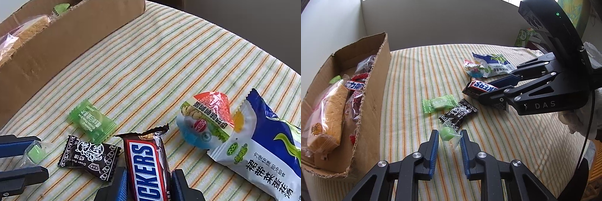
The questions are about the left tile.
How far away does the black candy at (x=90, y=160) sit from the point where this was shot?
Answer:
Its depth is about 5.2 inches.
Do you know how wide the green wrapped candy at (x=91, y=120) is?
Answer:
0.9 inches, roughly.
Which lies at the greater depth: the jelly cup at (x=205, y=120) or the green wrapped candy at (x=91, y=120)?
Answer:
I'd go with the green wrapped candy.
what is distance of the blue-and-white packet at (x=275, y=153) to the camera
Answer:
Its depth is about 4.2 inches.
